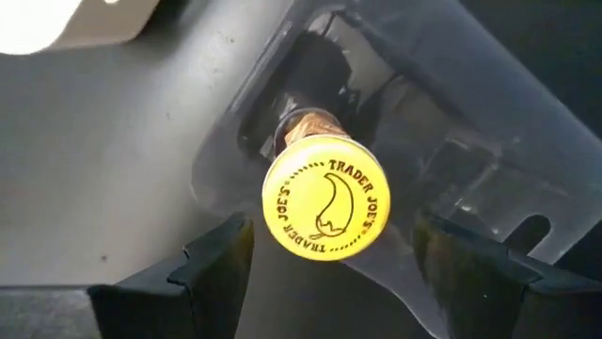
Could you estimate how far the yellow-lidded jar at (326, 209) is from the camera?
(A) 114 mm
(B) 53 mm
A
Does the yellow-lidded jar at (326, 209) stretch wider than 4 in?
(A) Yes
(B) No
B
